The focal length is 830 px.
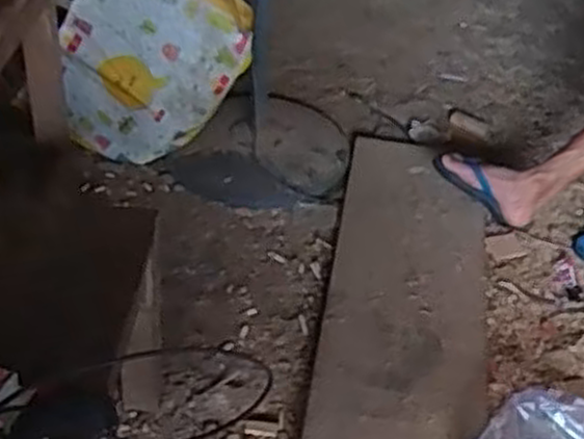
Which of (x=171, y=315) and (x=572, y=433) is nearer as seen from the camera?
(x=572, y=433)

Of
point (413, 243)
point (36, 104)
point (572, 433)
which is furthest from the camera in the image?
point (413, 243)

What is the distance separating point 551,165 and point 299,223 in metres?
0.487

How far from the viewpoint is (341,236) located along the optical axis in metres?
1.544

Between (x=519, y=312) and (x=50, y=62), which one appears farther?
(x=519, y=312)

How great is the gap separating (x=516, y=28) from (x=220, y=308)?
1415 millimetres

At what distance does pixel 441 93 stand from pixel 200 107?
2.315 feet

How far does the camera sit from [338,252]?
151.3 cm

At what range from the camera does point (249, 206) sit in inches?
62.81

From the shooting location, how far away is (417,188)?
1.662 metres

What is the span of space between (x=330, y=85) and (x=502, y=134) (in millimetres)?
408

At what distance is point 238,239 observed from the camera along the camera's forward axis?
152.5cm

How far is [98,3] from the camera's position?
1.476 metres

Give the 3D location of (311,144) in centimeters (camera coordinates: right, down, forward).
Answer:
(3.9, -15.3, 171.2)

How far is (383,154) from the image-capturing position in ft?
5.702

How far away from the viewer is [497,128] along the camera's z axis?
192.6cm

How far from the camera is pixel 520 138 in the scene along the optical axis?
190.1 centimetres

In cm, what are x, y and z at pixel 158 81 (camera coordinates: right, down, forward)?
(-24.2, -24.8, 151.6)

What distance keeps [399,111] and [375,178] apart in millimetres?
314

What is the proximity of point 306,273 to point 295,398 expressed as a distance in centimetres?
27.7

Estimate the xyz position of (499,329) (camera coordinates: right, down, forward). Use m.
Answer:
(0.354, 0.188, 1.421)

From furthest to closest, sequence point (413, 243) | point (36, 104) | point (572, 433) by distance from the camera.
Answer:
point (413, 243)
point (36, 104)
point (572, 433)
